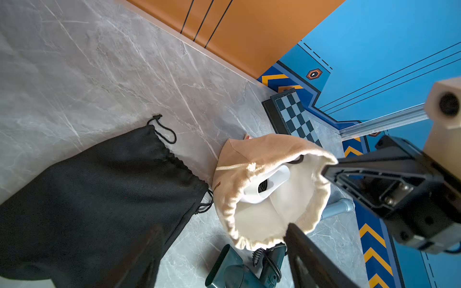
Input: Compared with the jaws, is the cream drawstring bag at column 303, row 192 on the left or the right?
Output: Right
Input: Give the along-axis distance from the fingertip plane to the cream drawstring bag.
Output: About 11.7 cm
